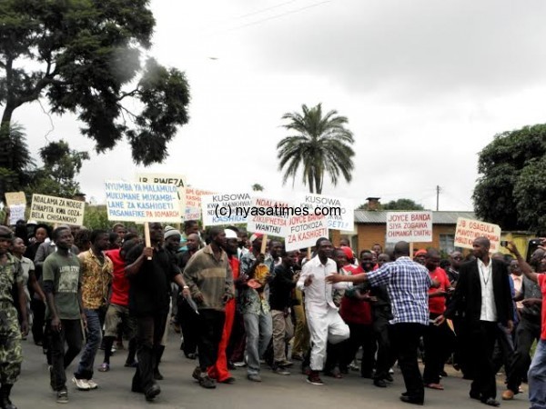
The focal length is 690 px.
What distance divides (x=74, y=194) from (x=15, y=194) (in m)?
17.9

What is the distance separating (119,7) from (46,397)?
33945 mm

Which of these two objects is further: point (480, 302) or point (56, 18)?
point (56, 18)

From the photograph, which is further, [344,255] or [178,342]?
[178,342]

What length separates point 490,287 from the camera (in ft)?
27.5

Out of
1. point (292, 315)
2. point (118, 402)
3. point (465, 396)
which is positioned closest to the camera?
point (118, 402)

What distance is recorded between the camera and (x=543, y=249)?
316 inches

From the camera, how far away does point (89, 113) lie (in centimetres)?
3719

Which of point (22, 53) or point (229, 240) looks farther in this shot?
point (22, 53)

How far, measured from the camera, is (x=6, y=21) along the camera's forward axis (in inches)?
1352

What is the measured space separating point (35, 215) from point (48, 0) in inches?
1049

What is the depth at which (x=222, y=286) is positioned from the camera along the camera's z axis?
8.30 meters

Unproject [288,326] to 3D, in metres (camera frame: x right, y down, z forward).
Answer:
(0.21, 1.72, 9.71)

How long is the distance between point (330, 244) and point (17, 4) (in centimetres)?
3188

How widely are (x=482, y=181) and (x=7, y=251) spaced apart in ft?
108

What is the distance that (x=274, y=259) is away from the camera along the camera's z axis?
1035 cm

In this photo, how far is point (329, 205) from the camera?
1184 centimetres

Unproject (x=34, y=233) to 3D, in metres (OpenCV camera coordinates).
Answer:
(-4.51, 0.54, 13.01)

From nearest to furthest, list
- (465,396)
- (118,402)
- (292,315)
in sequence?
1. (118,402)
2. (465,396)
3. (292,315)

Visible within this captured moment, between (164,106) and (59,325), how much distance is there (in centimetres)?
3265

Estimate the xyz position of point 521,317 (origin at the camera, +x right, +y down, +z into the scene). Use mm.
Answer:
(3200, 1456, 8859)

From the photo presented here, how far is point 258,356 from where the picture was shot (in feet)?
29.8

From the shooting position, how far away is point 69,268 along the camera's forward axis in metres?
7.36
